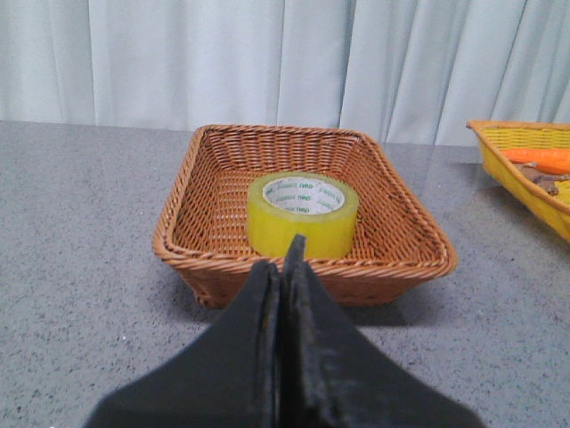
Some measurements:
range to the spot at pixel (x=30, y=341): 32.2 cm
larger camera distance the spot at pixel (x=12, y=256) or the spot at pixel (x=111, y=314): the spot at pixel (x=12, y=256)
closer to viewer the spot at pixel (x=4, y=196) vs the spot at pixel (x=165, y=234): the spot at pixel (x=165, y=234)
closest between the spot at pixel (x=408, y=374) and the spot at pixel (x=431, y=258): the spot at pixel (x=408, y=374)
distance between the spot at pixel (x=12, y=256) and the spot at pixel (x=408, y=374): 44.0 cm
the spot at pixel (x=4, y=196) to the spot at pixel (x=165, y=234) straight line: 29.1 cm
